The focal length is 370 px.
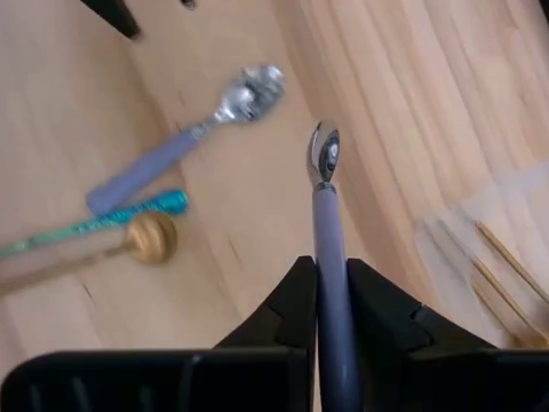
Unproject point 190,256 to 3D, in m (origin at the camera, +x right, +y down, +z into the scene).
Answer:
(-0.060, 0.037, 0.274)

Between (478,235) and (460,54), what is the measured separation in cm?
16.7

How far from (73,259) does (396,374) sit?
0.814ft

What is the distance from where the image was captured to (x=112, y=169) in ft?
0.879

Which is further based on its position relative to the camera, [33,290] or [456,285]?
[456,285]

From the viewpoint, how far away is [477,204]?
323mm

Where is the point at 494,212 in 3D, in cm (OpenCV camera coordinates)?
(20.2, 0.6, 32.6)

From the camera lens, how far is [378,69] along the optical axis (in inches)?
12.37

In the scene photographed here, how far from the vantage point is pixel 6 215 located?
0.832ft

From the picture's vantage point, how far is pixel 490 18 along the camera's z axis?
342 mm

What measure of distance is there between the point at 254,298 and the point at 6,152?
0.194 meters

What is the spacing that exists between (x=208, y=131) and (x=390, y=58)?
170mm

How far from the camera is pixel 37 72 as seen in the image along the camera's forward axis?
264mm

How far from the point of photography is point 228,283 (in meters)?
0.277

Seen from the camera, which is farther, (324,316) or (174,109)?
(174,109)

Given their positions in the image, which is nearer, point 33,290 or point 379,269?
point 33,290

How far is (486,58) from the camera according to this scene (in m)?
0.337

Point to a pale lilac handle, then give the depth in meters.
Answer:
[329, 235], 0.104 meters
